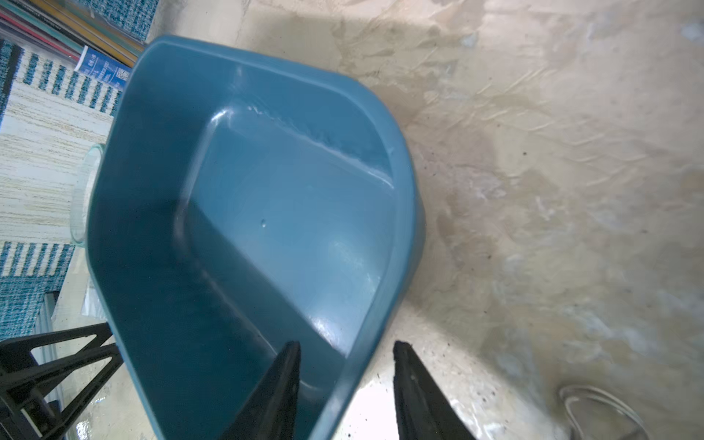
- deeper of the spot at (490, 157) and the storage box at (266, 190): the storage box at (266, 190)
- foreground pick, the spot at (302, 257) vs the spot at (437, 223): the spot at (437, 223)
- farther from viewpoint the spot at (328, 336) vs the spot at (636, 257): the spot at (328, 336)
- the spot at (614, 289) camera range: 3.6 in
